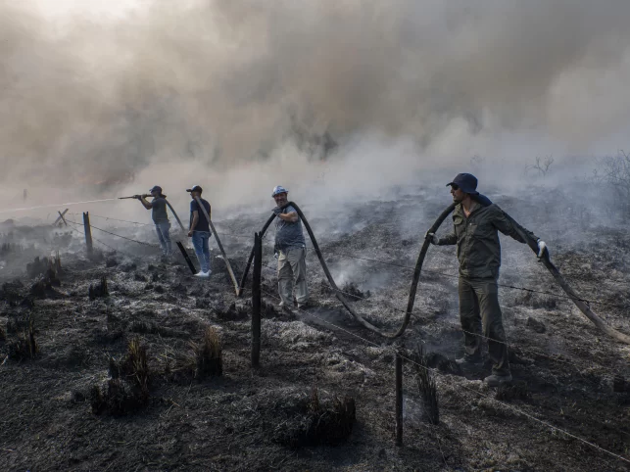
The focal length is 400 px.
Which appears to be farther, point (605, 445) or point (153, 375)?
point (153, 375)

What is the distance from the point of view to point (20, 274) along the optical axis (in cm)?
1088

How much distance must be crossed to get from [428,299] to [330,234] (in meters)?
6.04

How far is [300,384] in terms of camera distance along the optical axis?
14.7 feet

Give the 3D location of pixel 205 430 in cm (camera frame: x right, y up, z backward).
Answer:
(-98, -174, -363)

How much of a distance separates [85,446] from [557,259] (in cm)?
961

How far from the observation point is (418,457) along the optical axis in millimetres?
3256

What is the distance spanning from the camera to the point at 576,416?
12.6ft

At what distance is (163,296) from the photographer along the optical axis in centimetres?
795

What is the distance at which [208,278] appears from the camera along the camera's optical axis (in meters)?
9.57

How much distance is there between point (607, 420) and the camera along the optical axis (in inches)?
149

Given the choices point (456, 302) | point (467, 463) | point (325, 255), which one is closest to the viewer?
point (467, 463)

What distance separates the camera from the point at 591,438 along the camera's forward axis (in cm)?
351

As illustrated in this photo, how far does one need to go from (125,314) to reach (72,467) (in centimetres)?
373

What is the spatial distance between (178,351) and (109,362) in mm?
851

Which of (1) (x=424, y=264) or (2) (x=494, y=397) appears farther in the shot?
(1) (x=424, y=264)

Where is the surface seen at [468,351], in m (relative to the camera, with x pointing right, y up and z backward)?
(1.90, -1.42, -4.93)

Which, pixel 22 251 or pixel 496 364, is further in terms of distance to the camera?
pixel 22 251

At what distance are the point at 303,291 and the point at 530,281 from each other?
4.83 m

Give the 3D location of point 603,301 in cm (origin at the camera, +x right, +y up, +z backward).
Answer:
(517, -117, -711)

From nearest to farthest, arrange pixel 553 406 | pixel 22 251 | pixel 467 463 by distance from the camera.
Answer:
1. pixel 467 463
2. pixel 553 406
3. pixel 22 251

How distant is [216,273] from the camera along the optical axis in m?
10.0

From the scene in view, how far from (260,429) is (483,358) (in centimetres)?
294
